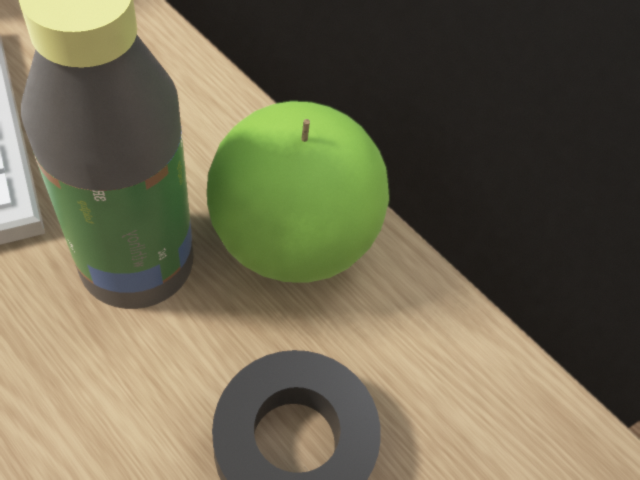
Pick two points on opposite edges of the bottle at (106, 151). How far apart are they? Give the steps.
Real span ≈ 4.7 cm
Edges: (36, 158), (182, 144)
Apparent span = √((182 − 36)² + (158 − 144)²) = 147 px
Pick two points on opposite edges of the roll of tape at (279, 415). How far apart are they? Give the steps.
Real span ≈ 6.1 cm
Edges: (214, 415), (377, 415)
Apparent span = 377 − 214 = 163 px
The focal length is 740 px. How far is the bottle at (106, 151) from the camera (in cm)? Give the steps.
Depth = focal length × real span / apparent span = 740 × 4.7 / 147 = 23.7 cm
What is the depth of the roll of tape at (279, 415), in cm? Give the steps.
Depth = focal length × real span / apparent span = 740 × 6.1 / 163 = 27.7 cm
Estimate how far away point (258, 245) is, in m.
0.282
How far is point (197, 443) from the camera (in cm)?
28.5
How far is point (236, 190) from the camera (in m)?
0.279
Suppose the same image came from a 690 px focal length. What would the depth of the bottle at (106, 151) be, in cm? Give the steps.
Depth = focal length × real span / apparent span = 690 × 4.7 / 147 = 22.1 cm
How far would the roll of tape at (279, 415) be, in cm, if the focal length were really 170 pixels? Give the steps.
Depth = focal length × real span / apparent span = 170 × 6.1 / 163 = 6.4 cm
